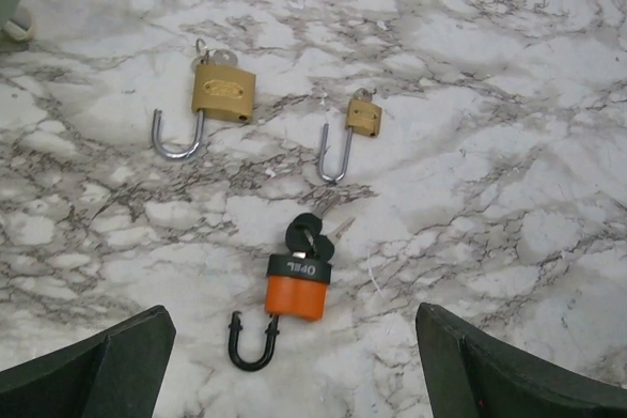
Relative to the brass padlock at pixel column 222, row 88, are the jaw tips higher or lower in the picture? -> lower
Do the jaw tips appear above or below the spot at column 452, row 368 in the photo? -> above
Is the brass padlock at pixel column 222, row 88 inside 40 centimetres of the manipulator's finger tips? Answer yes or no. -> yes
